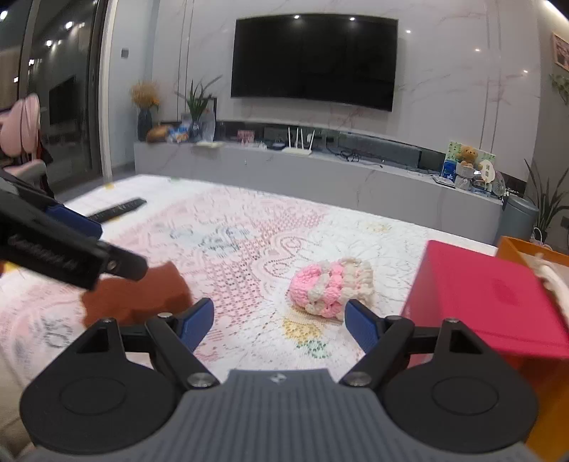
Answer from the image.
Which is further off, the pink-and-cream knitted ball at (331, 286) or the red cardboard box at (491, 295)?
the pink-and-cream knitted ball
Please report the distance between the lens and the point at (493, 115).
1194 mm
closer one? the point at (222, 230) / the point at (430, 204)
the point at (222, 230)
